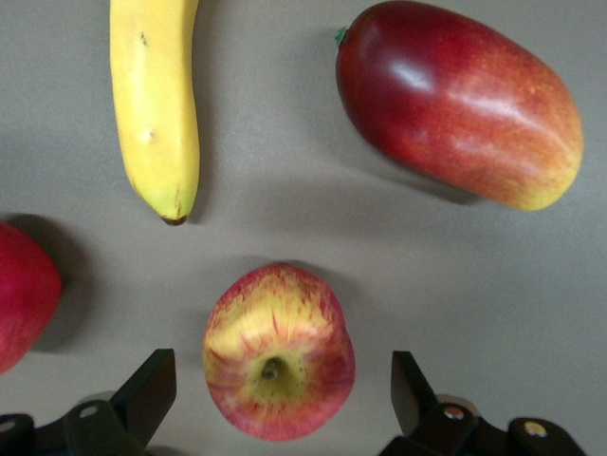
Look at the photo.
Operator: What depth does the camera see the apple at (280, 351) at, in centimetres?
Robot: 14.7 cm
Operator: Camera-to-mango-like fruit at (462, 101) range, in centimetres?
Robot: 14.1 cm
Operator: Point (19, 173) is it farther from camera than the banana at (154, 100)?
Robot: yes
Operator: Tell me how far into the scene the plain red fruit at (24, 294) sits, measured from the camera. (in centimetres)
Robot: 16.4 cm
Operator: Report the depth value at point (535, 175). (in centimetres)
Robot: 15.6 cm
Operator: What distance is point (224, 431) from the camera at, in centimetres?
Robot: 22.2 cm
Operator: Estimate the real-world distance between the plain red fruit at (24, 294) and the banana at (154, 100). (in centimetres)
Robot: 10.5 cm
